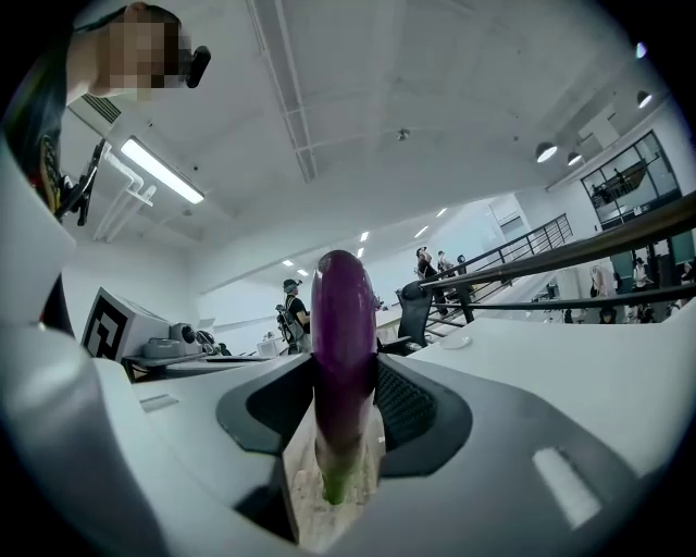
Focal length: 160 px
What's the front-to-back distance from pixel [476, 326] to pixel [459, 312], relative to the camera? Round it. 2.3 m.
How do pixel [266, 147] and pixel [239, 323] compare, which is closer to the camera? Pixel [266, 147].
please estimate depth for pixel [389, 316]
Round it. 2.1 m.
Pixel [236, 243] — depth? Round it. 2.7 m.
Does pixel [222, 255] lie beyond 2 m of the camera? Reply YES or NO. YES.
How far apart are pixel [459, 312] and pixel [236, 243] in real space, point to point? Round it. 4.6 m.
